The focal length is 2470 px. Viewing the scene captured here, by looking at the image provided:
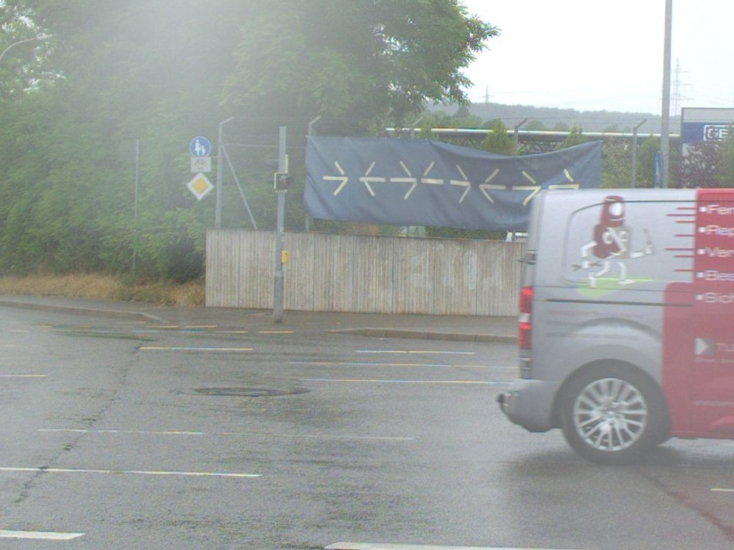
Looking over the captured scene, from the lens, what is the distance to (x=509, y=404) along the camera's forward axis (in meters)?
16.2

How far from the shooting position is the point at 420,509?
13.6 meters

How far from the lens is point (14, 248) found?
243ft

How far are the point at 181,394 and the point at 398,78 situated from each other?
2755 centimetres

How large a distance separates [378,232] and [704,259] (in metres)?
28.4

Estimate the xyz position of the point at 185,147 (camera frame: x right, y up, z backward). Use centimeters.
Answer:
(-403, 282, -5501)

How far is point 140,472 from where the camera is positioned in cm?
1570

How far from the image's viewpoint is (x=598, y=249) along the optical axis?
53.0 ft

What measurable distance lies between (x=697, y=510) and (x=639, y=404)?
2.51 meters

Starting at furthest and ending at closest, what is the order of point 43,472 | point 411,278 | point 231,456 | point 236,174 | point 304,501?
point 236,174 → point 411,278 → point 231,456 → point 43,472 → point 304,501

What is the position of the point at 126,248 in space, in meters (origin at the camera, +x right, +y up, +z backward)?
(-5.99, 0.66, -61.80)

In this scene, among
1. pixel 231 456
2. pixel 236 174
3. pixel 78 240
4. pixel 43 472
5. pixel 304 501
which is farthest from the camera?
pixel 78 240

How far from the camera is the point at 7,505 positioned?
13.7 meters

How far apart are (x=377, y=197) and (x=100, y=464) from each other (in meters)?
28.3

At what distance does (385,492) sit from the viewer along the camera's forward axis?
1429 centimetres

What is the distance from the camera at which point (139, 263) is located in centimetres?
6047

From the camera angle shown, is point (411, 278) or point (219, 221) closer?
point (411, 278)

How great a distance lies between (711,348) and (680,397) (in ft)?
1.23

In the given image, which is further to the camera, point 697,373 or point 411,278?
point 411,278

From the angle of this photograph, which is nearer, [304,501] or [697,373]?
[304,501]

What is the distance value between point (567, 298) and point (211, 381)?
974 centimetres

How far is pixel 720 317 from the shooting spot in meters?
15.9

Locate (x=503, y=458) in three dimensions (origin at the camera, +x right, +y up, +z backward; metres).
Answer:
(0.90, -1.21, -16.32)
